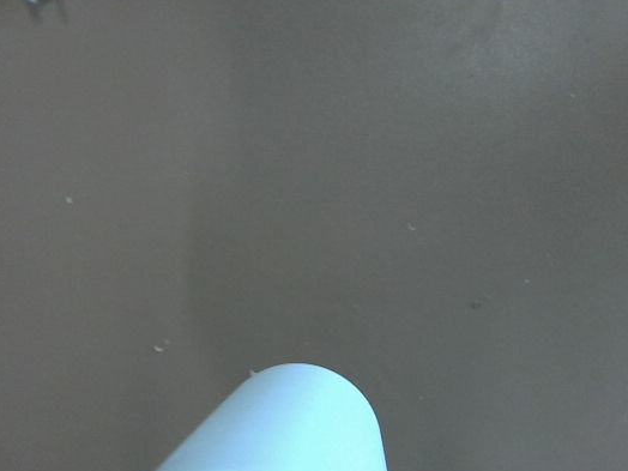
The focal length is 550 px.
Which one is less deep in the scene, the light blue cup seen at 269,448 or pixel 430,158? It looks like the light blue cup seen at 269,448 is nearer.
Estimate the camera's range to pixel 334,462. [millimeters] Estimated at 147mm.
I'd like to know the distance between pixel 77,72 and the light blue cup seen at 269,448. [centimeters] The distance is about 22.0cm.
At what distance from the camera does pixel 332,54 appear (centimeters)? That's 26.0cm.
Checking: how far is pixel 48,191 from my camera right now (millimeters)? Depth: 278mm.
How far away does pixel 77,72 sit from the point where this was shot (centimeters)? Maybe 28.1cm.
